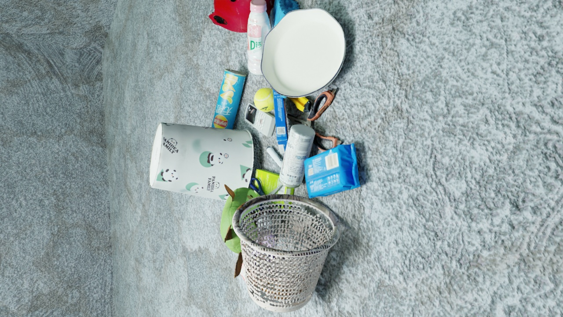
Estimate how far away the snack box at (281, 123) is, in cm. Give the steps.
Edges: (279, 94), (282, 155)
Real size across the view: about 15.3 cm
Size in the image = sqrt((282 - 279)^2 + (155 - 94)^2) = 61 px
Focal length: about 400 px
Depth = focal length * real size / size in the image = 400 * 15.3 / 61 = 100.3 cm
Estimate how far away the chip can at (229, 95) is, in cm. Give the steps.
Edges: (235, 71), (222, 128)
Real size across the view: about 18.5 cm
Size in the image = sqrt((235 - 222)^2 + (128 - 71)^2) = 58 px
Depth = focal length * real size / size in the image = 400 * 18.5 / 58 = 127.6 cm
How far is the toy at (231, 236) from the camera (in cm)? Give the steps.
Edges: (247, 188), (234, 277)
Real size across the view: about 22.3 cm
Size in the image = sqrt((247 - 234)^2 + (277 - 188)^2) = 90 px
Depth = focal length * real size / size in the image = 400 * 22.3 / 90 = 99.1 cm
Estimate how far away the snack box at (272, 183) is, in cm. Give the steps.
Edges: (257, 179), (294, 188)
Real size across the view: about 10.3 cm
Size in the image = sqrt((294 - 257)^2 + (188 - 179)^2) = 38 px
Depth = focal length * real size / size in the image = 400 * 10.3 / 38 = 108.4 cm
